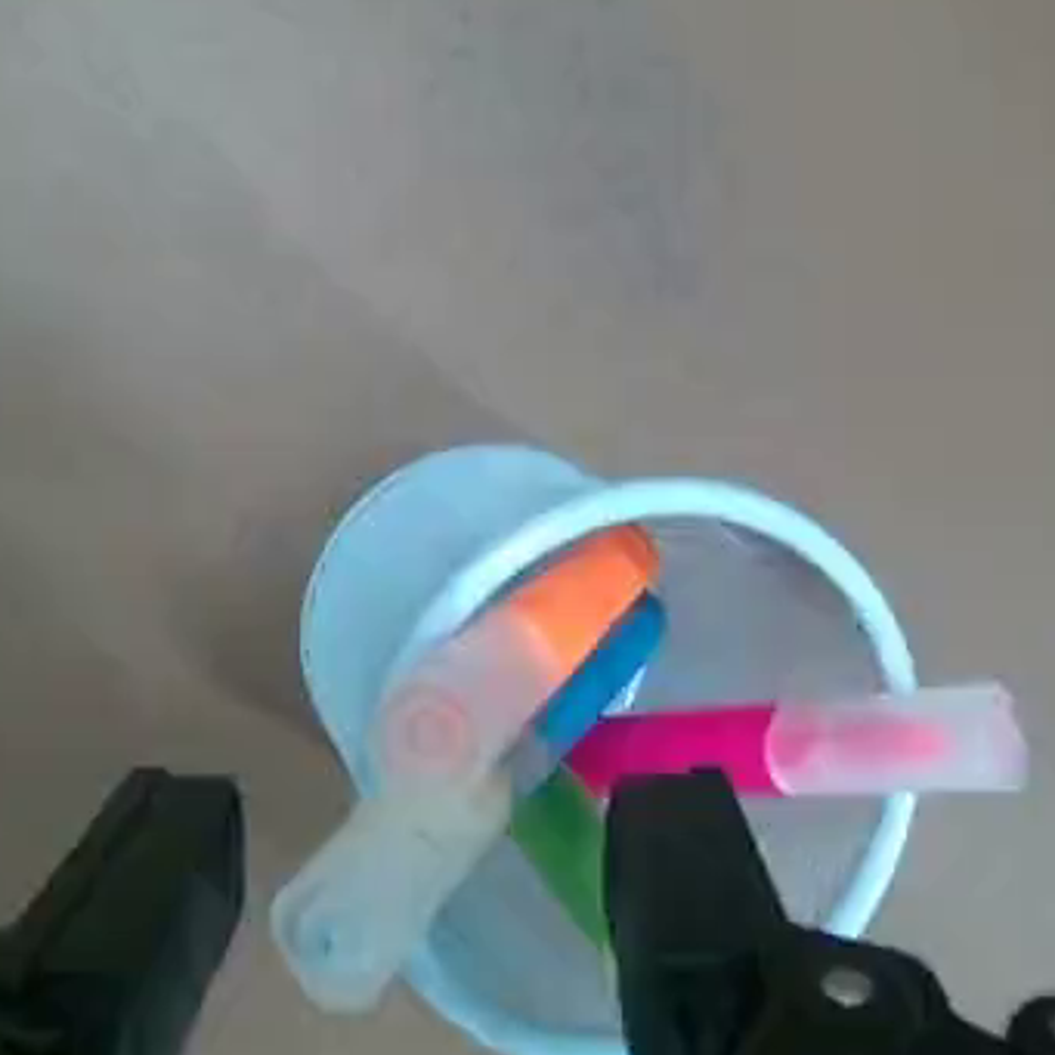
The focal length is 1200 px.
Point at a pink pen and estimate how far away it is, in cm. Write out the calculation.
Position in the image: (948, 737)
Edge pixels: (795, 705), (797, 794)
Apparent size = √((797 − 795)² + (794 − 705)²) = 89 px
Physical size ≈ 1.4 cm
Depth = focal length × physical size ÷ apparent size = 1200 × 1.4 ÷ 89 = 18.9 cm
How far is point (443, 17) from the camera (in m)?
0.25
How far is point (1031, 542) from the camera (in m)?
0.31
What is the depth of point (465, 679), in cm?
15.9
